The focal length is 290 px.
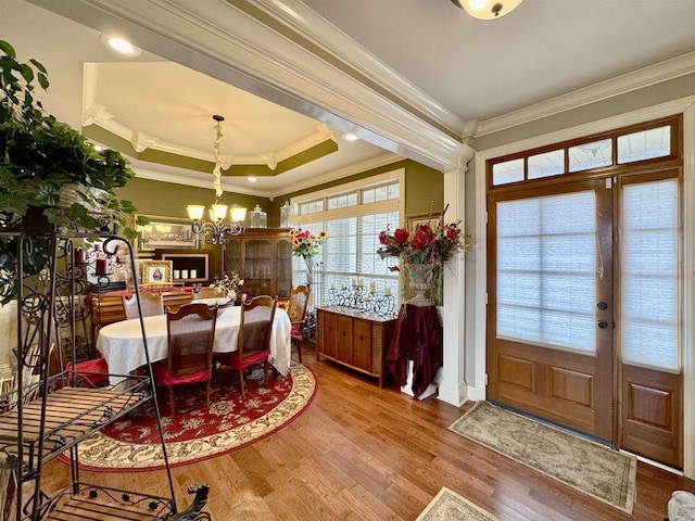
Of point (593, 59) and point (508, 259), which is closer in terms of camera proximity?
point (593, 59)

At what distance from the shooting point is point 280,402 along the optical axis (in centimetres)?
293

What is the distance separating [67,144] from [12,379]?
8.03 feet

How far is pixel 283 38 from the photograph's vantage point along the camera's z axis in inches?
61.6

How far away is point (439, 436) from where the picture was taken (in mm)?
2410

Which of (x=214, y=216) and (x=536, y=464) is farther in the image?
(x=214, y=216)

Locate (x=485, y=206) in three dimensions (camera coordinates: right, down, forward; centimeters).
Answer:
(139, -54, 293)

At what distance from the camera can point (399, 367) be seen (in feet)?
10.4

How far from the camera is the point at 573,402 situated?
2443 mm

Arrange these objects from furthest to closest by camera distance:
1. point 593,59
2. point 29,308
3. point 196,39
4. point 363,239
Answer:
point 363,239
point 593,59
point 196,39
point 29,308

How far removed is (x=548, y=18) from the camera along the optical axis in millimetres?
1660

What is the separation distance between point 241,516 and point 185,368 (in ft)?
4.51

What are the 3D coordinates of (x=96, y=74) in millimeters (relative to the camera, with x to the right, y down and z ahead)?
(-2148, -1591, 2500)

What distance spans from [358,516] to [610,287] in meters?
2.42

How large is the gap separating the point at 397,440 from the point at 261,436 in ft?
3.64

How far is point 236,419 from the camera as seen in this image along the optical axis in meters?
2.62

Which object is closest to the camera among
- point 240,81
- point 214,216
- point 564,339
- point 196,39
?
point 196,39

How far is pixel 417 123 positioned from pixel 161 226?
4.24 m

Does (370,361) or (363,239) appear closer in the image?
(370,361)

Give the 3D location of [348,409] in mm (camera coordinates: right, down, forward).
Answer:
(5, 1436, 2814)

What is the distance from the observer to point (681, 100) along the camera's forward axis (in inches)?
79.0

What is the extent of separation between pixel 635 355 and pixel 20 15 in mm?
4310

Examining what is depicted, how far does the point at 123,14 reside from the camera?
3.74ft
